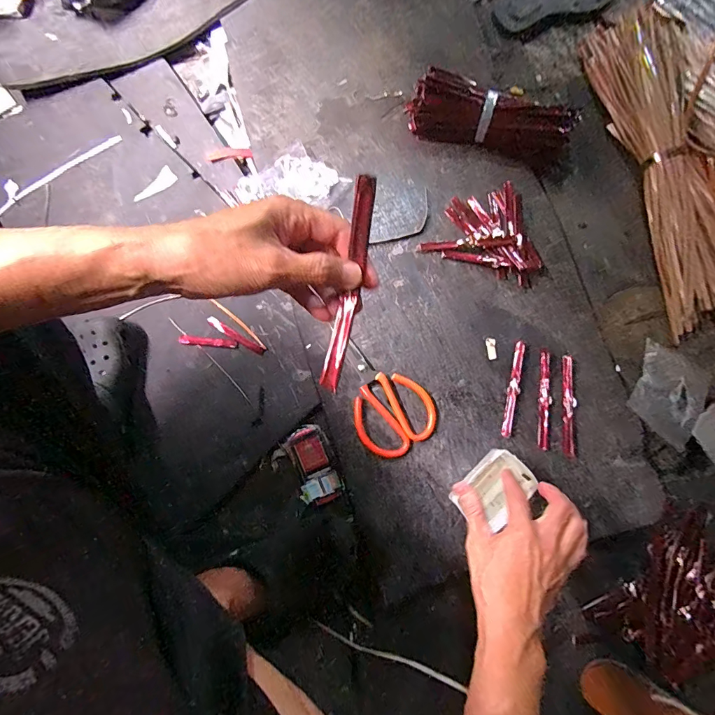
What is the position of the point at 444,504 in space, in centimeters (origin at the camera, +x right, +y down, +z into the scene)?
(12.1, 20.3, 54.8)

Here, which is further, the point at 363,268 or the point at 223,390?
the point at 223,390

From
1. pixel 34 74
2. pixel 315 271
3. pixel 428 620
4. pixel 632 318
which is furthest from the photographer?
pixel 34 74

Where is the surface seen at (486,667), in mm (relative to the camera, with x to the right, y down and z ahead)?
(110, 264, 337)

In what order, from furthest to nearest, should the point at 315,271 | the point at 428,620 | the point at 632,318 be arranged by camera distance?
1. the point at 632,318
2. the point at 428,620
3. the point at 315,271

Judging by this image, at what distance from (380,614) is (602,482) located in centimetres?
35.4

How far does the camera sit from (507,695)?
318 millimetres

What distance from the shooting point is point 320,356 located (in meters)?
0.604

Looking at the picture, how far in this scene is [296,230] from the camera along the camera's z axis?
10.45 inches

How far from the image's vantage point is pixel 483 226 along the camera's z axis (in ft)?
1.985

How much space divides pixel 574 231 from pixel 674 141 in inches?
8.87

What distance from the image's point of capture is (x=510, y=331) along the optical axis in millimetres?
587

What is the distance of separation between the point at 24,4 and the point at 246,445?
0.925m

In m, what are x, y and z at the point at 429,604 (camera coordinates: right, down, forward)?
(0.098, 0.337, 0.541)

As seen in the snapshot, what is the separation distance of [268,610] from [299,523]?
0.379 ft

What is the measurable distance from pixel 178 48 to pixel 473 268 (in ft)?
2.237

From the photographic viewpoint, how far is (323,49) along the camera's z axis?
69.3cm

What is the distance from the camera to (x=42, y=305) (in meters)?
0.253

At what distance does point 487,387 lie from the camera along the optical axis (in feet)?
1.899

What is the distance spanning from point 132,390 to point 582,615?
713 millimetres

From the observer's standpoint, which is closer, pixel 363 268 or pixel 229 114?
pixel 363 268

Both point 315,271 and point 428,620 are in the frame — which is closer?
point 315,271

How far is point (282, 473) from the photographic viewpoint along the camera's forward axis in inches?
23.31
